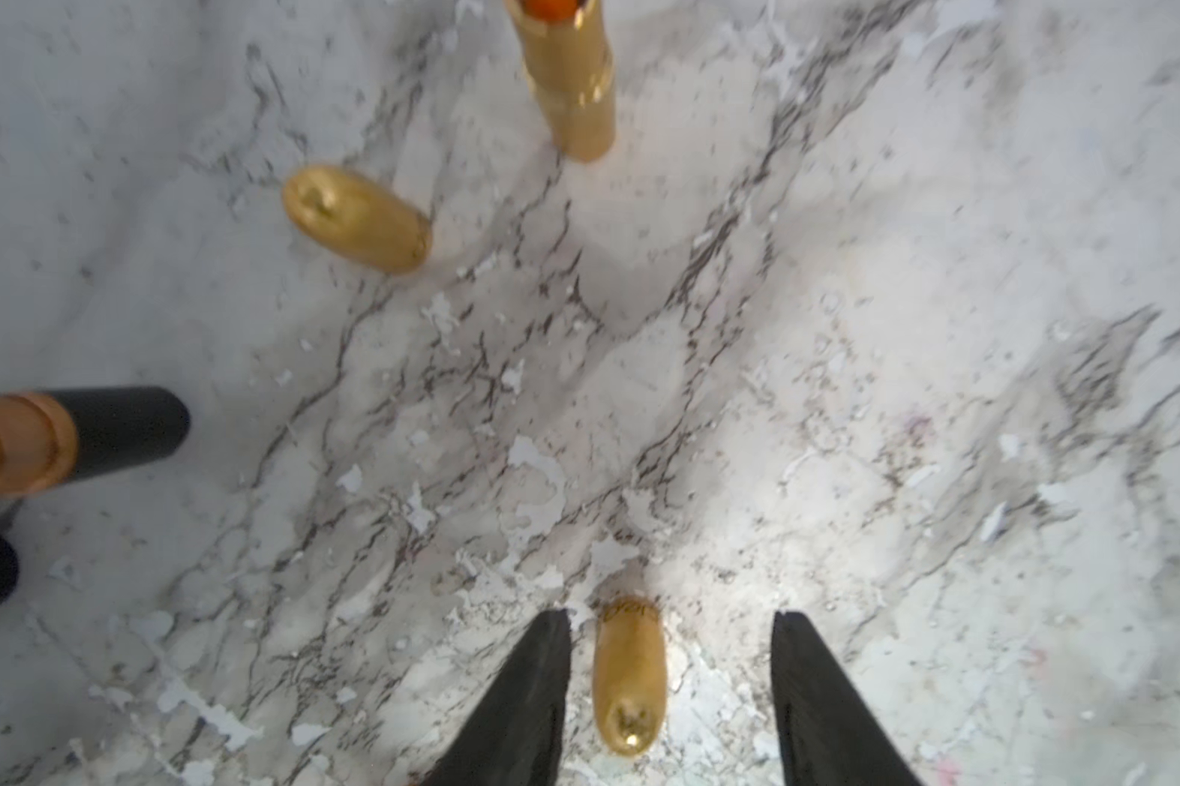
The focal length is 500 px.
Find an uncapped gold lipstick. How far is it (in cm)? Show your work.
Pixel: (565, 42)
Edges: (521, 55), (605, 32)
Size in pixels = sqrt((605 - 521)^2 + (55 - 32)^2) = 87 px
Real size: about 1.6 cm
Distance = focal length * real size / size in pixels = 500 * 1.6 / 87 = 9.2 cm
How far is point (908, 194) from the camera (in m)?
0.146
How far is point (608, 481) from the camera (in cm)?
14.1
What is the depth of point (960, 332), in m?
0.147
